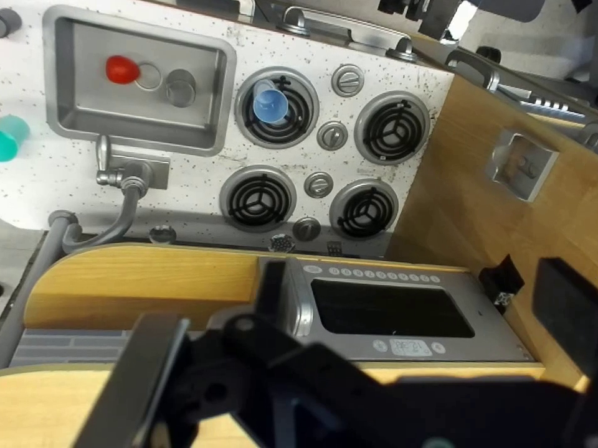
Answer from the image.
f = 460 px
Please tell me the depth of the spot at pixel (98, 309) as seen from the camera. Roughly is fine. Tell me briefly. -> The distance from the camera to the spot at pixel (98, 309) is 55 cm.
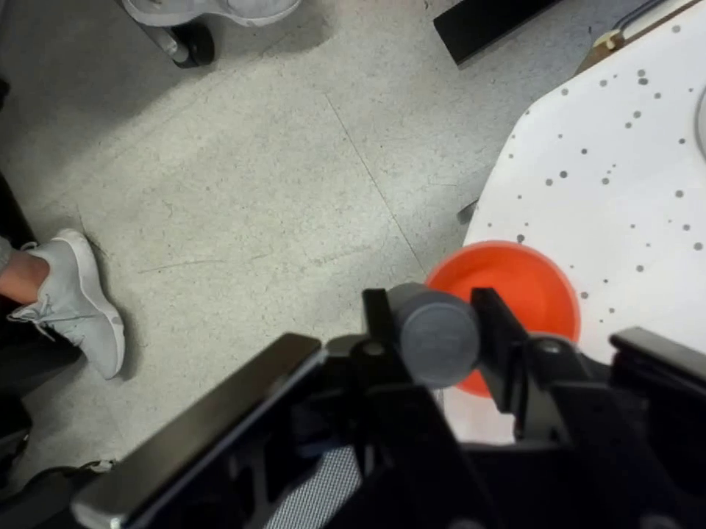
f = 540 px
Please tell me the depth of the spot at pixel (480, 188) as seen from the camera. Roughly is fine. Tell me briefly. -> The distance from the camera to the spot at pixel (480, 188) is 74 cm.
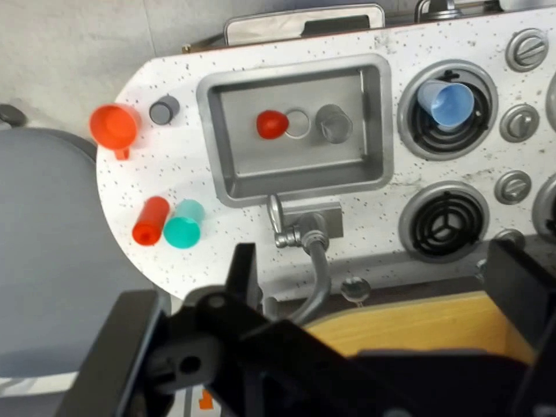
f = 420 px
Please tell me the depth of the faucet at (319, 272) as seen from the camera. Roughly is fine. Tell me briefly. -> The distance from the camera to the faucet at (319, 272) is 47 cm.
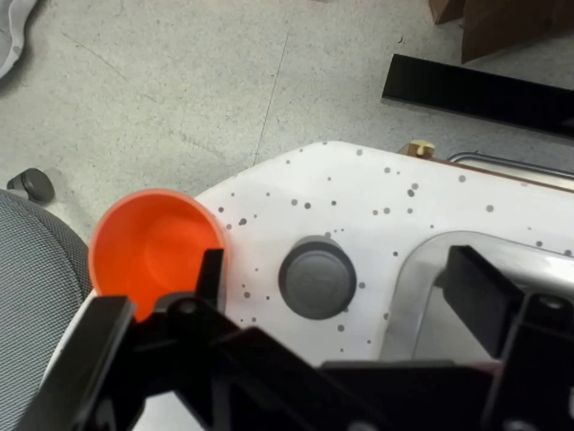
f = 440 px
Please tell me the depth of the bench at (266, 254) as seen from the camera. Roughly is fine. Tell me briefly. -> The distance from the camera to the bench at (266, 254) is 20 cm.
